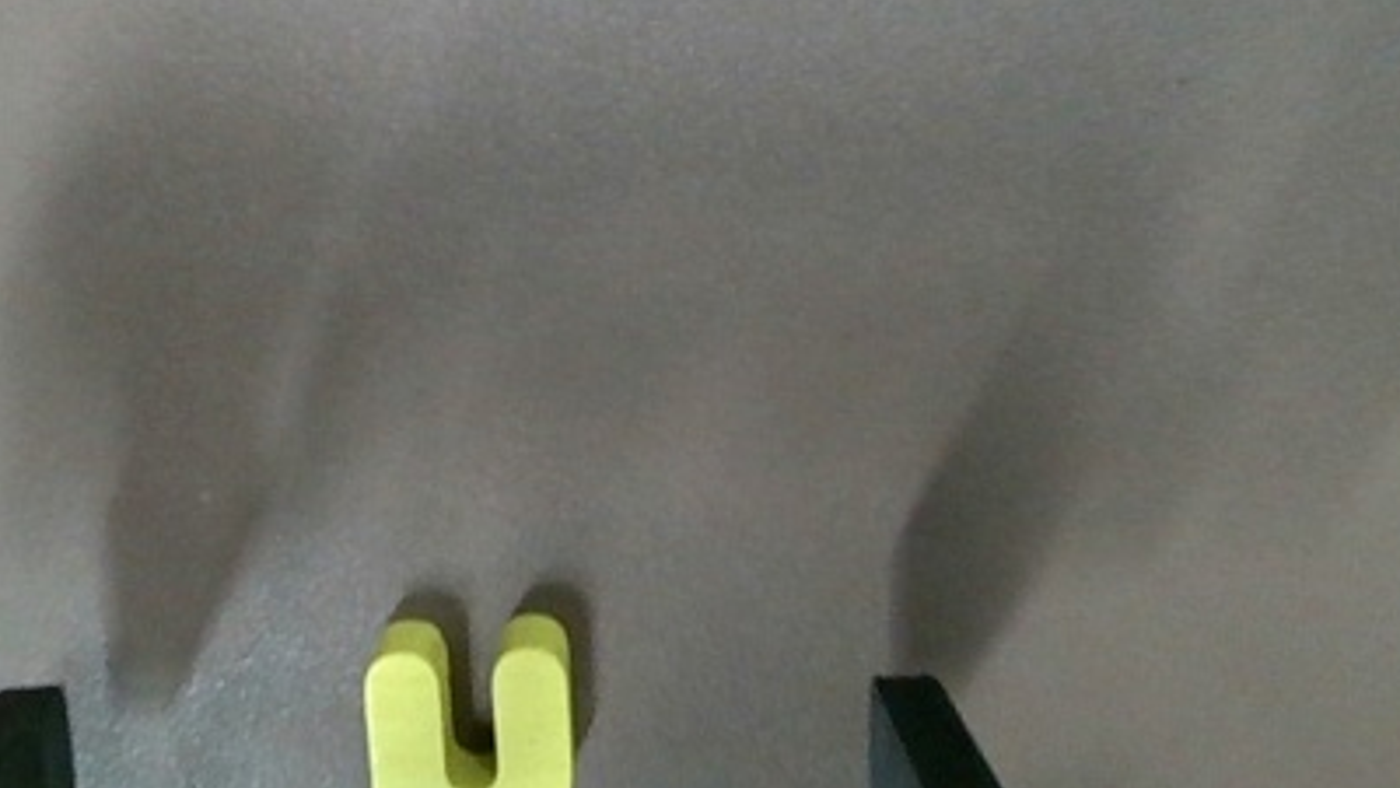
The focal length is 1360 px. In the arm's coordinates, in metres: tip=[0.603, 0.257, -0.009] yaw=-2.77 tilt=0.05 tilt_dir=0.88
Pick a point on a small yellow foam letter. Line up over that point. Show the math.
Small yellow foam letter: at (463, 758)
Spot straight below the gripper: (474, 702)
Gap right in the picture ~ 0.000 m
Gap up in the picture ~ -0.003 m
Picture right, in the arm's axes = (cos(yaw), sin(yaw)) = (cos(-2.77), sin(-2.77)) = (-0.932, -0.363)
Picture up, in the arm's axes = (-sin(yaw), cos(yaw)) = (0.363, -0.932)
Move = gap right * picture right + gap up * picture up = 0.000 * (-0.932, -0.363) + (-0.003) * (0.363, -0.932) = (-0.001, 0.003) m
Goal = tip + move = (0.603, 0.257) + (-0.001, 0.003) = (0.602, 0.260) m
Length of the move = sqrt((-0.001)**2 + 0.003**2) = 0.003 m
Lined up before the move (within 0.02 m)? 0.003 < 0.02, so yes
